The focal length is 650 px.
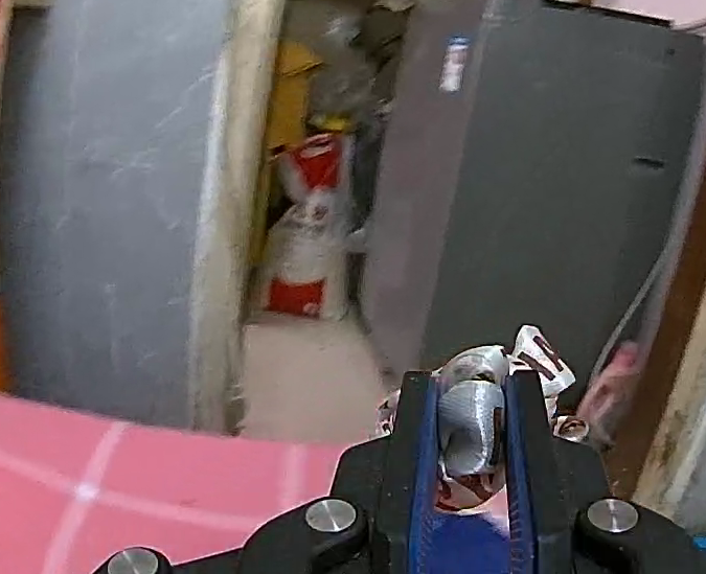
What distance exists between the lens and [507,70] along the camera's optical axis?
1016mm

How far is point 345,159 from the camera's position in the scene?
1625mm

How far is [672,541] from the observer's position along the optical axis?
6.9 cm

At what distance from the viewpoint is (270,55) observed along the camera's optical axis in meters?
0.672

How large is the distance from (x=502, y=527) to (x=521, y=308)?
3.152 ft

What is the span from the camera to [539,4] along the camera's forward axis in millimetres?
979

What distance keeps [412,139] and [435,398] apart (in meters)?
1.238

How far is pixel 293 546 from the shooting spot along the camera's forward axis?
3.03 inches

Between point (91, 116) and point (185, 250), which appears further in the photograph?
point (185, 250)

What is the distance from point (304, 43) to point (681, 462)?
1304mm

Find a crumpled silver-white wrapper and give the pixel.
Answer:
(542, 353)

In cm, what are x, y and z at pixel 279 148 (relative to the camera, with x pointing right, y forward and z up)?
(-18.9, 158.6, 34.2)

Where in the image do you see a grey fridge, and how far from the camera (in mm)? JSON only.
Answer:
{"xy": [522, 170], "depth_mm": 1091}

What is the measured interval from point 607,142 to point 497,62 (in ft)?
0.889

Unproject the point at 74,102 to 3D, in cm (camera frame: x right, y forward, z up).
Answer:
(-30.5, 62.4, 18.7)

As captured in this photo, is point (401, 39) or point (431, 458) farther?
point (401, 39)

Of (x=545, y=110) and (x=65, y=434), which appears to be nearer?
(x=65, y=434)

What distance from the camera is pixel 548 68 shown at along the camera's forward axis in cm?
102.8

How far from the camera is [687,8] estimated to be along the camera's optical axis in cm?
116.5
